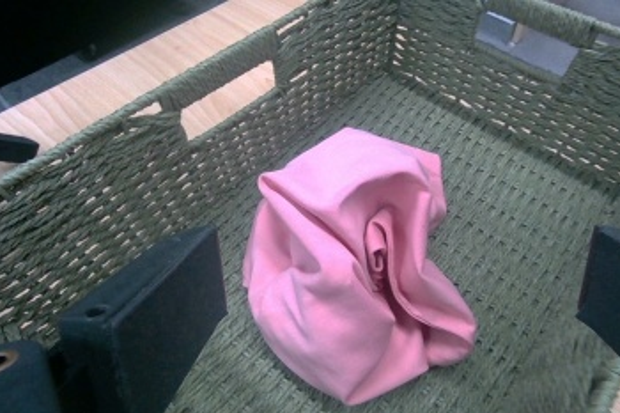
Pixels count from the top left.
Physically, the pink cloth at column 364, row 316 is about 6 inches in length.
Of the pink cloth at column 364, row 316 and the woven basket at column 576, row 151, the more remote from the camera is the woven basket.
